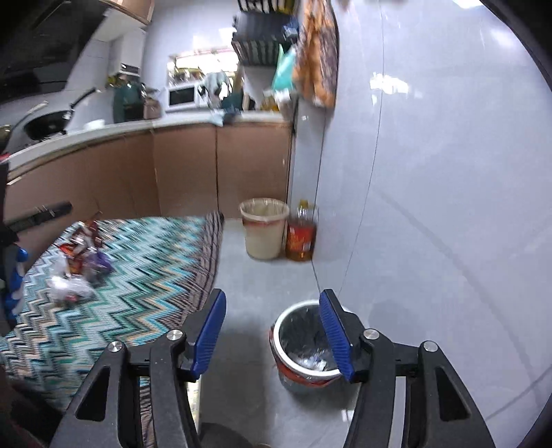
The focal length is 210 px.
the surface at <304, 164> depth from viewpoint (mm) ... 1074
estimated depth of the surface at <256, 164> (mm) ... 1232
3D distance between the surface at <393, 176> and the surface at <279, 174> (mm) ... 929
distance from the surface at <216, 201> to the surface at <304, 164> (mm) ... 625
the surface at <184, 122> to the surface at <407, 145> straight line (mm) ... 1210
